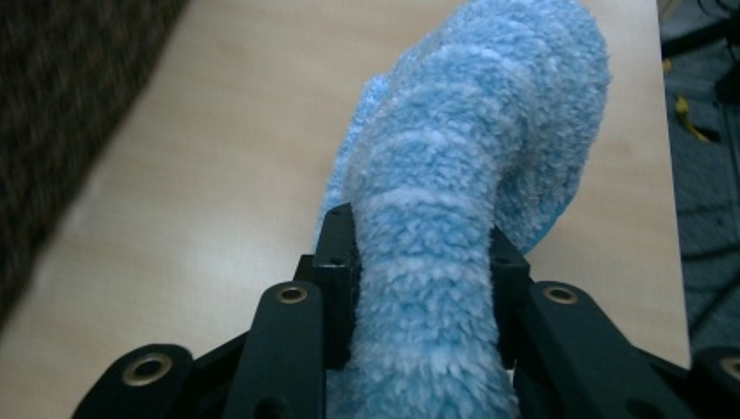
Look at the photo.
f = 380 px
Operator: Between the fluffy blue cloth near (472, 175) and the spot at pixel (637, 157), how far is it?
Robot: ~17.7 centimeters
Operator: I'm checking: the spot at pixel (543, 343) further than 10 centimeters from the camera? True or false?
Robot: false
Operator: How far is the table near (217, 157) away from the spot at pixel (208, 267)?
Robot: ~6.3 centimeters
Operator: How far away does the fluffy blue cloth near (472, 175) sit from the point where this was shot?
Robot: ~8.1 centimeters
Operator: Checking: how far is the table near (217, 157) from my camera right now?
Robot: ~20.2 centimeters
Operator: Tell me the distance from the camera to the spot at pixel (667, 192).
Robot: ~19.4 centimeters
Operator: please estimate depth for the spot at pixel (510, 81)
Robot: ~8.9 centimeters
Operator: Distance from camera: which is greater, the spot at pixel (637, 157) or the spot at pixel (461, 287)?
Robot: the spot at pixel (637, 157)
